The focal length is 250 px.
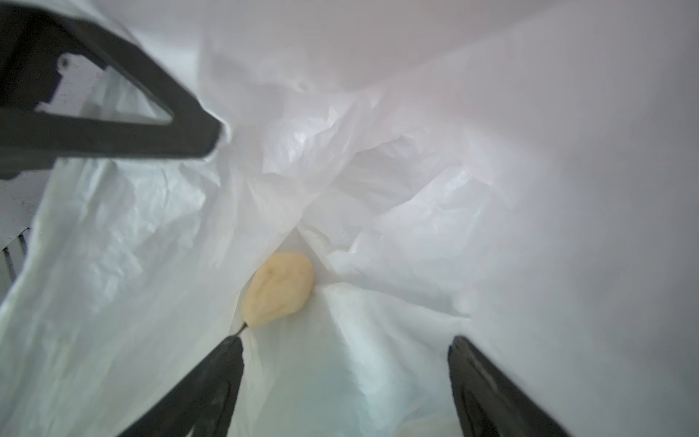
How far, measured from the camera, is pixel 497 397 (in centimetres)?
6.6

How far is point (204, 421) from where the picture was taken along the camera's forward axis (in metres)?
0.076

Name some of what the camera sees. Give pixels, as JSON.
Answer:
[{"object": "pale fruit", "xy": [279, 290]}]

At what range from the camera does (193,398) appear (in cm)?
6.6

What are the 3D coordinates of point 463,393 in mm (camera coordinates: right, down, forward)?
(40, 59, 84)

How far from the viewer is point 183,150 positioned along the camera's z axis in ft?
0.294

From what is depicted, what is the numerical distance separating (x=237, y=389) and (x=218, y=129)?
0.093 meters

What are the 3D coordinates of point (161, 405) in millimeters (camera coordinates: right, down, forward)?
(-47, 46, 62)

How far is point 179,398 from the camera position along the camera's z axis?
0.064m

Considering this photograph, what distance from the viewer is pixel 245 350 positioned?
0.725 feet

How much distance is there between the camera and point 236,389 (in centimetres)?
9.0

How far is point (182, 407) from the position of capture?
0.062 m
